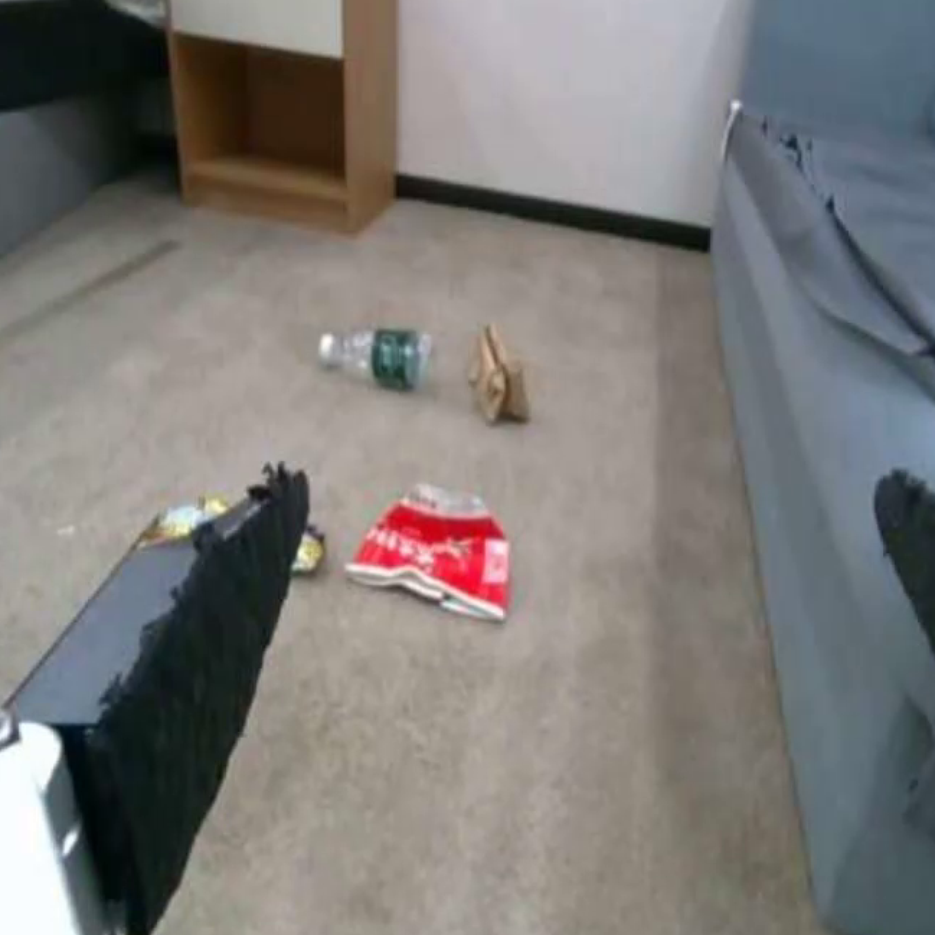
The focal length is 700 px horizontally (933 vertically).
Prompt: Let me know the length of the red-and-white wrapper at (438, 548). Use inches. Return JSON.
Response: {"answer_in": 6.0}

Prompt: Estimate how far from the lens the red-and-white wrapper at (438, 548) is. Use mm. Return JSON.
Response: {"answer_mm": 743}

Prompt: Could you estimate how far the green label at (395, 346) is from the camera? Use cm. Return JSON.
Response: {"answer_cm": 101.7}

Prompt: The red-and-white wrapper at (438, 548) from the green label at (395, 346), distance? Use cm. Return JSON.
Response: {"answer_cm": 35.8}

